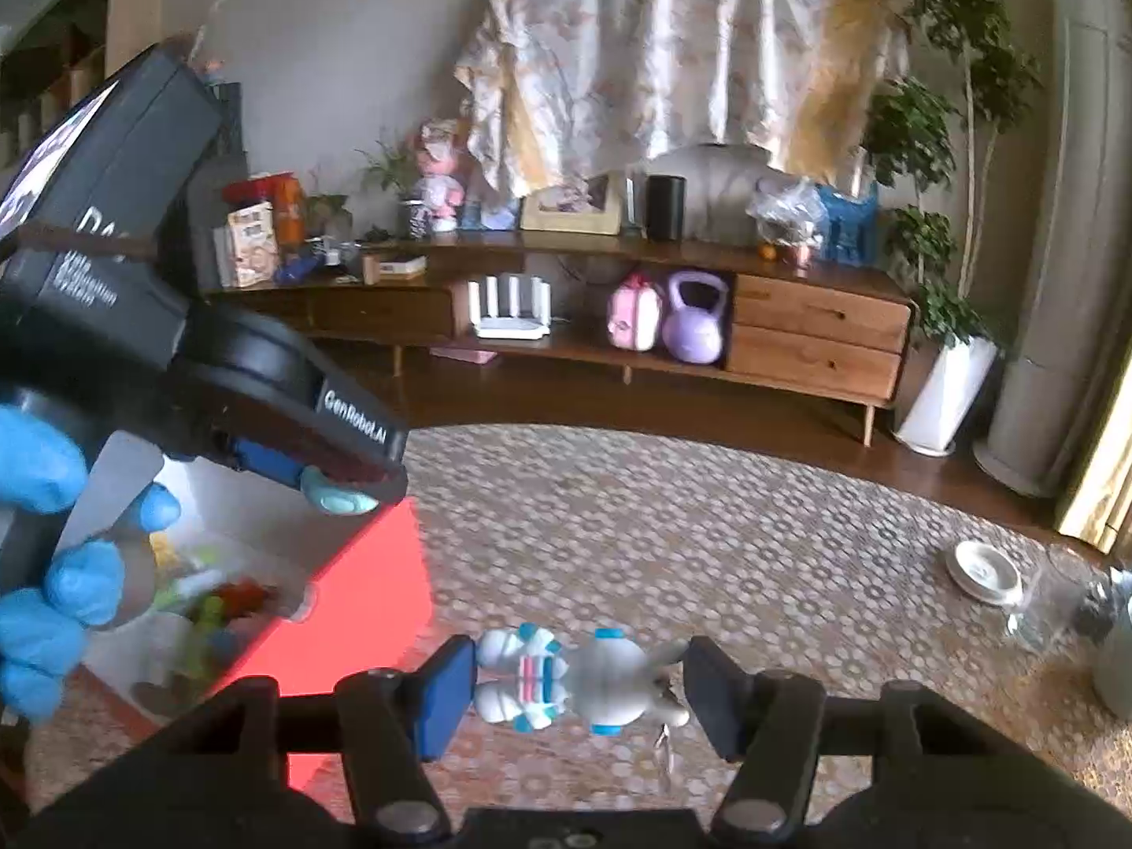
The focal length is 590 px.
Looking through the camera, the purple kettlebell is about 1.6 m away.
